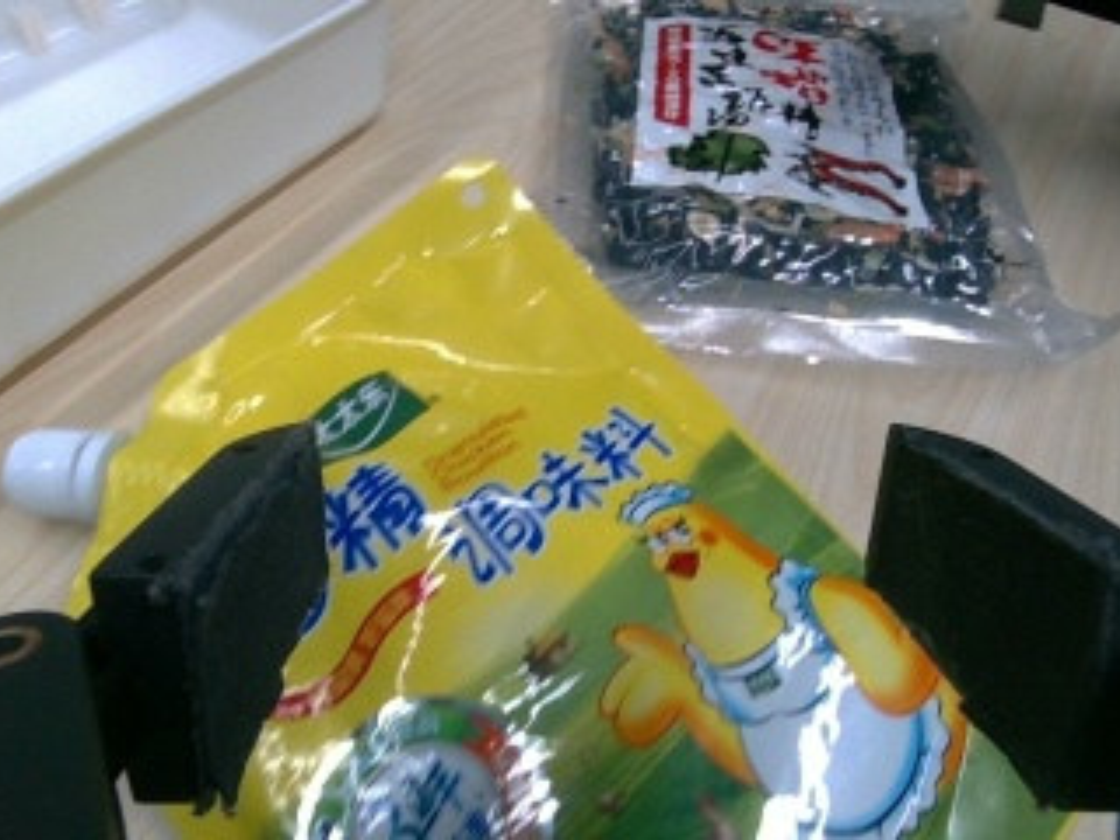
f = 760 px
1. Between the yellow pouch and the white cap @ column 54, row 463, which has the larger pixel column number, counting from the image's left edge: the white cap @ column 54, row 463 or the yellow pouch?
the yellow pouch
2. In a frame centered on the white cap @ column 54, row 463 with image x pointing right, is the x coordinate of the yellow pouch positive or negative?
positive
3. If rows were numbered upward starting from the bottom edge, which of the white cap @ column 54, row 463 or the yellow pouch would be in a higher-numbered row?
the white cap
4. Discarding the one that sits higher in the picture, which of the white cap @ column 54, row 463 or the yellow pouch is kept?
the yellow pouch
